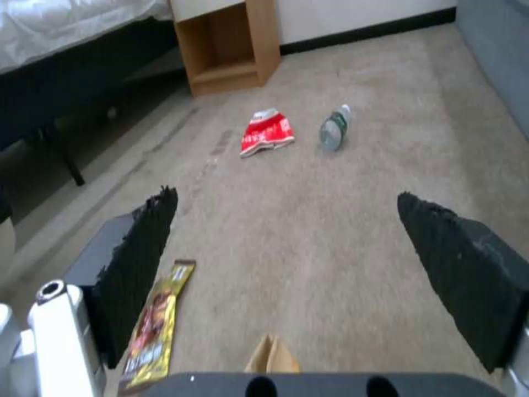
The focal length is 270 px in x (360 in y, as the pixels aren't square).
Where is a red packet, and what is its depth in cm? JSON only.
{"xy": [269, 131], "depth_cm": 81.4}
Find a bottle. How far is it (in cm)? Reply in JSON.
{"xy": [333, 130], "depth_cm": 68.8}
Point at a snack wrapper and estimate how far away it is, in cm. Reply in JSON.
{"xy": [147, 361], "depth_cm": 41.2}
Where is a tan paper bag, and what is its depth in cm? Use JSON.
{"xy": [273, 356], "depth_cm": 30.3}
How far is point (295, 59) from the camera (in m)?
1.418
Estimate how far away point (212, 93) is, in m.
1.356
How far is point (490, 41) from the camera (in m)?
0.753
